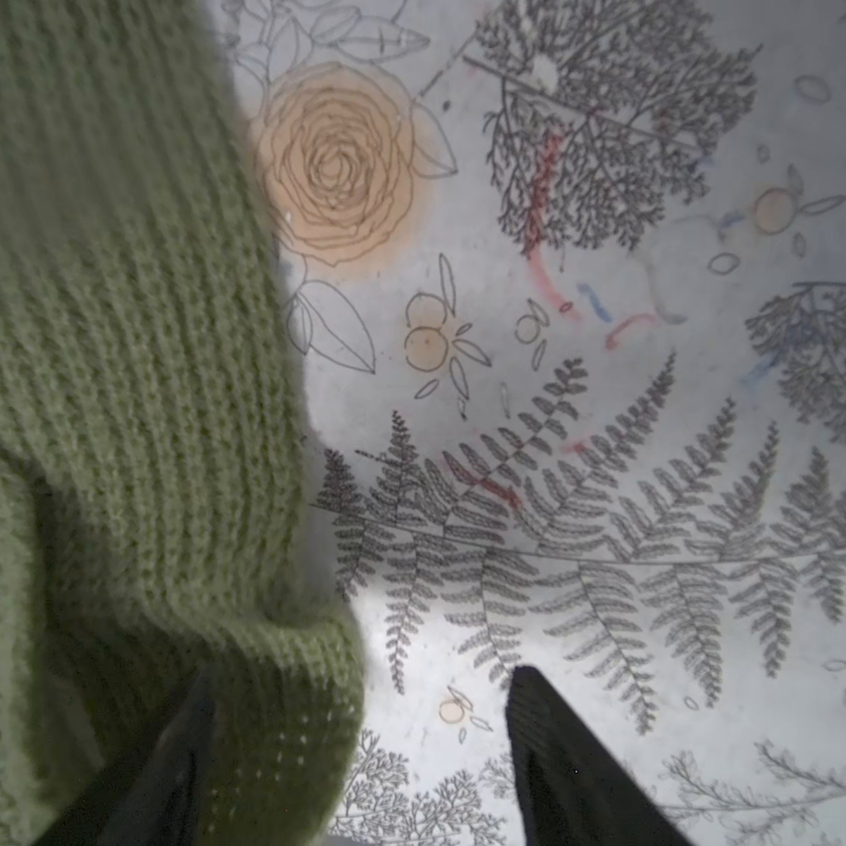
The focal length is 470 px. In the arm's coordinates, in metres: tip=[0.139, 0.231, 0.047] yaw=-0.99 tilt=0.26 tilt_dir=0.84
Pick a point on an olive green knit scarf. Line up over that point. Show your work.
Olive green knit scarf: pixel (68, 536)
Where the gripper would land: (374, 586)
Error right in the image ~ -0.078 m
Error up in the image ~ 0.016 m
Image right, in the arm's axes = (cos(yaw), sin(yaw)) = (cos(-0.99), sin(-0.99)) = (0.549, -0.836)
Image up, in the arm's axes = (-sin(yaw), cos(yaw)) = (0.836, 0.549)
Move = error right * image right + error up * image up = -0.078 * (0.549, -0.836) + 0.016 * (0.836, 0.549) = (-0.029, 0.074) m
Goal = tip + move = (0.139, 0.231) + (-0.029, 0.074) = (0.110, 0.305) m
Length of the move = sqrt((-0.029)**2 + 0.074**2) = 0.079 m
Lined up before moving (within 0.02 m)? 0.079 >= 0.02, so no
